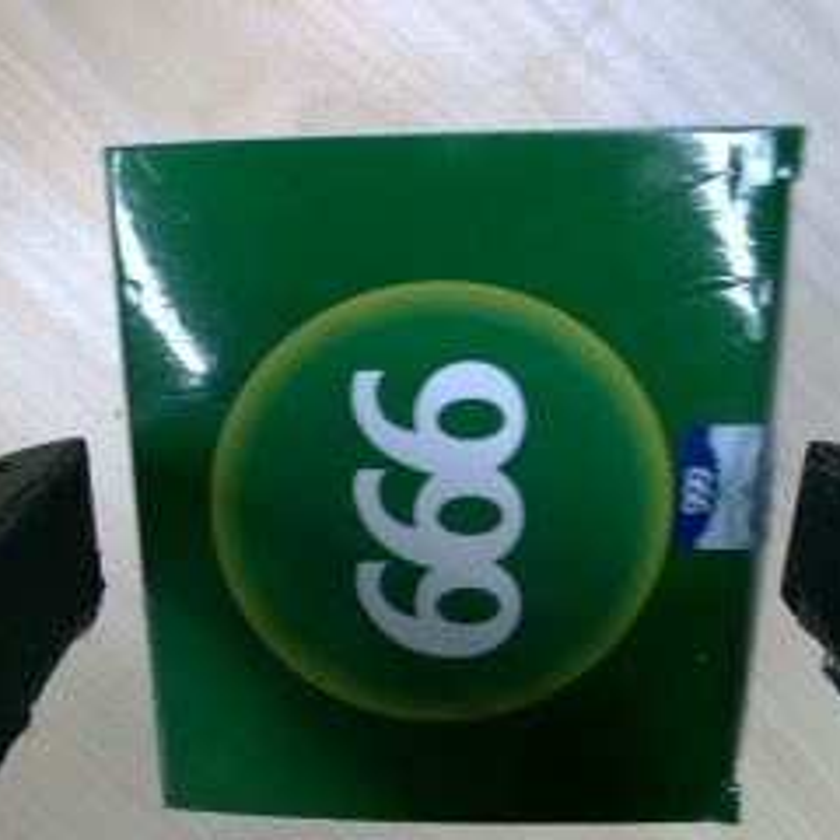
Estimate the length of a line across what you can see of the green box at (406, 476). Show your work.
Real size ≈ 7.3 cm
Edges: (138, 476), (764, 476)
Apparent size = 764 − 138 = 626 px
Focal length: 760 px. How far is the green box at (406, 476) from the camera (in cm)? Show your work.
Distance from the camera = focal length × real size / apparent size = 760 × 7.3 / 626 = 8.9 cm
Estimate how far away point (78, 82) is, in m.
0.153
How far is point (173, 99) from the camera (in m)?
0.153
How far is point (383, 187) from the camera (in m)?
0.082
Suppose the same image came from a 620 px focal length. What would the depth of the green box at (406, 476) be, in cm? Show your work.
Distance from the camera = focal length × real size / apparent size = 620 × 7.3 / 626 = 7.2 cm
